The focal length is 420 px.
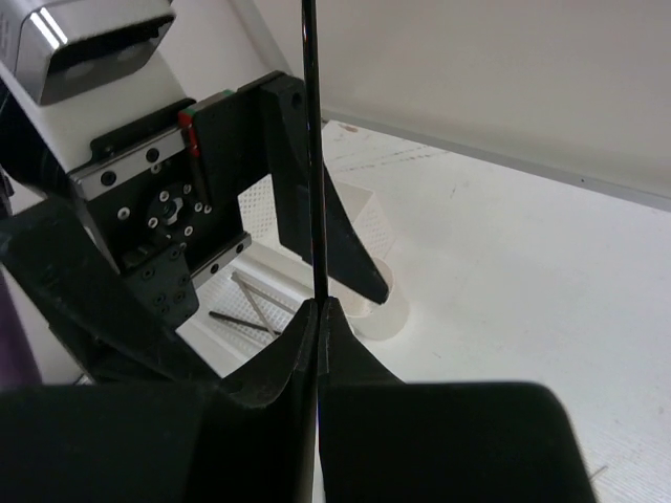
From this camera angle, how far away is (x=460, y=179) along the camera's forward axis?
579 millimetres

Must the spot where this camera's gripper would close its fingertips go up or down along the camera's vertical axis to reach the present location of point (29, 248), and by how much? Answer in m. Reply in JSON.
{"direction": "up", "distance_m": 0.021}

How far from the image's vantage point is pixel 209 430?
3.3 cm

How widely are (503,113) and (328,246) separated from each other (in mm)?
416

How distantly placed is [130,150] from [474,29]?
1.391 ft

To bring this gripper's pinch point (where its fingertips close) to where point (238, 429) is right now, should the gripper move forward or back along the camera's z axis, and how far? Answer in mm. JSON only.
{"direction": "back", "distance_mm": 108}

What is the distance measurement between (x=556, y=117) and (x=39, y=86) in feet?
1.675

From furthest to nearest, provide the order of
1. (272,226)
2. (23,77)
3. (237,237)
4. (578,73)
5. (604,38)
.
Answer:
(272,226) → (578,73) → (604,38) → (237,237) → (23,77)

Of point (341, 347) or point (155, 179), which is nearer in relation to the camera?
point (341, 347)

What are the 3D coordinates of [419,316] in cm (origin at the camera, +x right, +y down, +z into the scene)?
(9.8, 7.5, 49.6)

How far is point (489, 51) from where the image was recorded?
464mm

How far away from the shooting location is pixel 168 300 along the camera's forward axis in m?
0.194

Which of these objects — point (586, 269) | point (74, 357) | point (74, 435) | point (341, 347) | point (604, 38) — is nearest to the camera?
point (74, 435)

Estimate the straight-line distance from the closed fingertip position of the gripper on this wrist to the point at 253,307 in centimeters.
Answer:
45.8

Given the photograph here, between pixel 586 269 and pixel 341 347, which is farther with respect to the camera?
pixel 586 269

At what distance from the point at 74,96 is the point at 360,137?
586 millimetres

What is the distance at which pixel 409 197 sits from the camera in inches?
23.44

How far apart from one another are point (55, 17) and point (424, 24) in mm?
462

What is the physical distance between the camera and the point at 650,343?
396 millimetres

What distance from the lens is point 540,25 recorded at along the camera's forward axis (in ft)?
1.316

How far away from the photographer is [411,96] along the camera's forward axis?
0.616 m

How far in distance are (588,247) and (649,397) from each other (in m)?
0.166

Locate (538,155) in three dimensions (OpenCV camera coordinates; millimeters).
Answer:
(269, -132, 551)

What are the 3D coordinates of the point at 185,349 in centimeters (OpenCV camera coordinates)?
(-5.7, 3.5, 15.3)

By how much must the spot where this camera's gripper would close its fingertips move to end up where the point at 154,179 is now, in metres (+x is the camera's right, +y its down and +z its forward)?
(-0.074, -0.052, 0.030)

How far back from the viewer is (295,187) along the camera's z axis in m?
0.214

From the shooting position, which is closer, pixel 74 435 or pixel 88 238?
pixel 74 435
